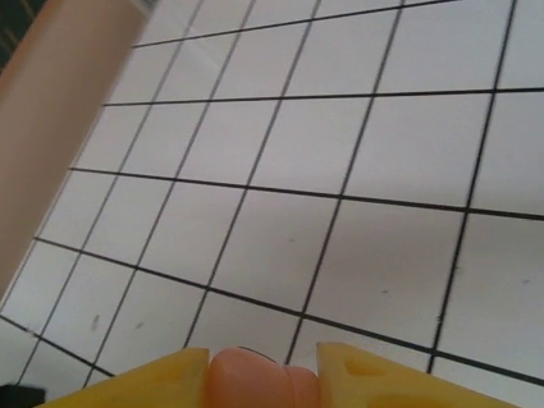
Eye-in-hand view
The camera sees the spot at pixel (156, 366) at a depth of 0.082 m.
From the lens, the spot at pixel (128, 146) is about 0.610 m away.
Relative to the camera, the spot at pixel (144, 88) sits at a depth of 0.651 m.
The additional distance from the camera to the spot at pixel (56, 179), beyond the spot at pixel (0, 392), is 0.470 m.
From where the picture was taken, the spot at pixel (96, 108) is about 0.697 m away.
